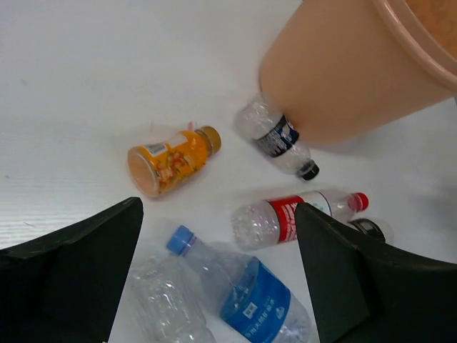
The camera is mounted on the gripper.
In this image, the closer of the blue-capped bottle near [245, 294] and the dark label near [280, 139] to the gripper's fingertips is the blue-capped bottle.
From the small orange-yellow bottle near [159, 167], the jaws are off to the right as seen in the photo.
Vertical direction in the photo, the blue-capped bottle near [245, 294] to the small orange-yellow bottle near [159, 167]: up.
